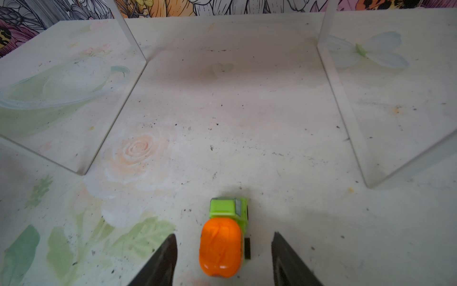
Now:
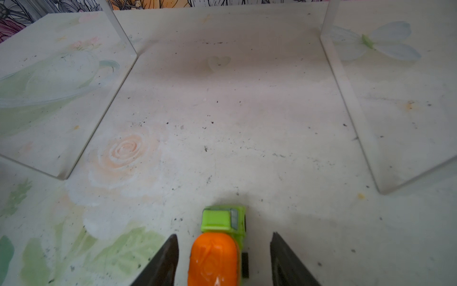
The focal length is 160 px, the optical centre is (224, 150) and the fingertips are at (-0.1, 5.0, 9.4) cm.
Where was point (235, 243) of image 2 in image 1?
[240, 227]
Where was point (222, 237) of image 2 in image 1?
[228, 221]
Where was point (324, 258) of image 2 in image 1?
[317, 243]
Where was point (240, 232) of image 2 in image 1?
[243, 219]
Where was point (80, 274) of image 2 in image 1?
[100, 257]
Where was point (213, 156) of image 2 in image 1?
[218, 155]
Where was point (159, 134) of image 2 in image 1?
[168, 134]
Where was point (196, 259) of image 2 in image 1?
[206, 239]
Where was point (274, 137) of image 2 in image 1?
[274, 137]
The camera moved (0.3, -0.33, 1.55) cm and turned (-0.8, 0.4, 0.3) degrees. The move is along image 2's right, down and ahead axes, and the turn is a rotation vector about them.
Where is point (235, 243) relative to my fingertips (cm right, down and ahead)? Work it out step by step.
Same point in image 1: (240, 227)
Lens distortion: small
Without the rotation = (240, 227) rotated by (0.8, -0.4, -0.3) degrees = (239, 224)
Disparity in y = 224 - 243 = -19 px
Pixels from centre = 224 - 150 = 74 px
Depth = (focal length * move down - pixels from centre * move ahead) / disparity = (160 * (-0.33) - 74 * 1.55) / (-19) = (-52.8 - 114.7) / (-19) = -167.5 / (-19) = 8.8 cm
Right of the camera: about 0.6 cm
Down from the camera: about 4.7 cm
Offset = (right, down, depth) - fingertips = (0.6, 4.7, 8.8) - (-0.1, 5.0, 9.4) = (0.7, -0.3, -0.6) cm
Between the fingers? yes
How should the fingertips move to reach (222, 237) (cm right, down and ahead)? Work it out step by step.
Same point in image 1: (228, 221)
Lens distortion: small
Without the rotation = (228, 221) rotated by (0.8, -0.4, -0.3) degrees = (227, 218)
Disparity in y = 218 - 237 = -19 px
Pixels from centre = 218 - 150 = 68 px
Depth = (focal length * move down - pixels from centre * move ahead) / disparity = (160 * (-0.33) - 68 * 1.55) / (-19) = (-52.8 - 105.4) / (-19) = -158.2 / (-19) = 8.3 cm
Right of the camera: about -0.1 cm
Down from the camera: about 4.2 cm
Offset = (right, down, depth) - fingertips = (-0.1, 4.2, 8.3) - (-0.1, 5.0, 9.4) = (0.0, -0.8, -1.1) cm
Between the fingers? maybe
